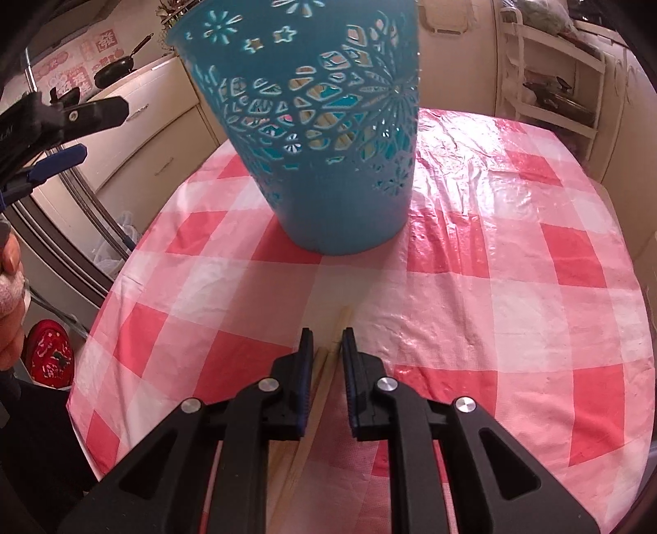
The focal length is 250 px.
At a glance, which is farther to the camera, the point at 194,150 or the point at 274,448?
the point at 194,150

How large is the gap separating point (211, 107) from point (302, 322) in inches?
5.02

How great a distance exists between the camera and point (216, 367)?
13.5 centimetres

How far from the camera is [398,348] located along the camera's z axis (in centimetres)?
12.2

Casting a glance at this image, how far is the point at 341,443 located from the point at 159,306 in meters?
0.172

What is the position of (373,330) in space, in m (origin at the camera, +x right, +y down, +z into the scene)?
(0.024, 0.029, 0.130)

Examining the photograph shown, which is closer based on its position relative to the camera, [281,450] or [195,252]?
[281,450]

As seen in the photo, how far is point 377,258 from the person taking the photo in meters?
0.157

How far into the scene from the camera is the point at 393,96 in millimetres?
84

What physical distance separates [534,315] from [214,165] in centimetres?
37.2

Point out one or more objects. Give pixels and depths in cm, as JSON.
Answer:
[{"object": "blue basket", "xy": [329, 164], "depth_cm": 10.5}]

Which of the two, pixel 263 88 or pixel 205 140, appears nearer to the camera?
pixel 263 88

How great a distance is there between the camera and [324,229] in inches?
5.76

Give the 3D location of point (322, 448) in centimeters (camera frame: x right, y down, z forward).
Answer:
(-0.3, 8.2, 9.9)

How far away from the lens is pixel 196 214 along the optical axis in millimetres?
235

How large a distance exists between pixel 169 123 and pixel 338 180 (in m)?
1.341

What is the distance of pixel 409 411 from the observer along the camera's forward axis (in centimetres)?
6.5

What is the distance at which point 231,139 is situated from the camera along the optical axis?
4.33 inches
